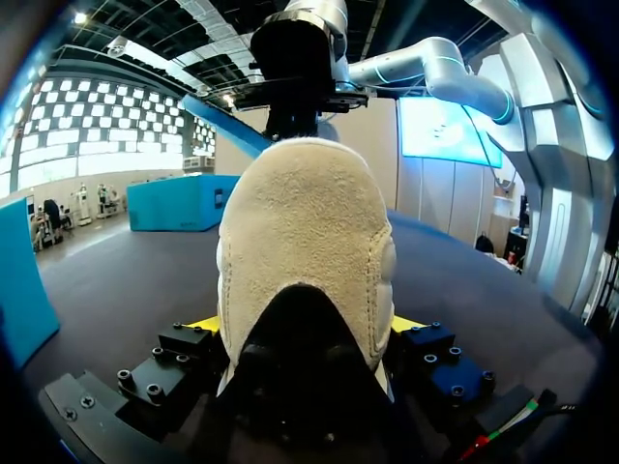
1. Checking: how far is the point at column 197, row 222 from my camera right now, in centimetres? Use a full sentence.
The point at column 197, row 222 sits 45.4 centimetres from the camera.
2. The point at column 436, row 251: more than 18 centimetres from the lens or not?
Yes.
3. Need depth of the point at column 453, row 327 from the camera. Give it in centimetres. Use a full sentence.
Measured from the camera, the point at column 453, row 327 is 14.1 centimetres away.
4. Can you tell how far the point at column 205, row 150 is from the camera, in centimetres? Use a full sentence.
The point at column 205, row 150 has a depth from the camera of 565.6 centimetres.
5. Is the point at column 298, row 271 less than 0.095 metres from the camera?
Yes.
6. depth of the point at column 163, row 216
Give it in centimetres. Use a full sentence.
Relative to the camera, the point at column 163, row 216 sits at a depth of 44.7 centimetres.
